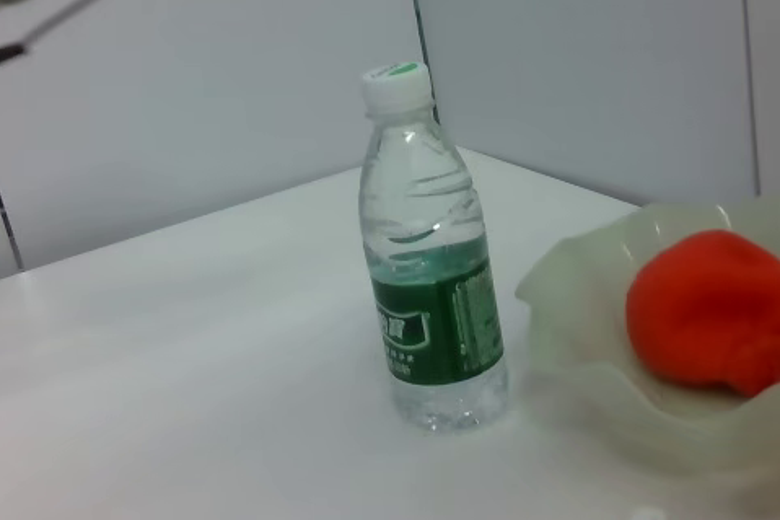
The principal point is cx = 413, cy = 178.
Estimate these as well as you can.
Report x, y, z in inches for the bottle, relative to the camera, with axes x right, y down, z forward.
(0.2, 0.8, 17.8)

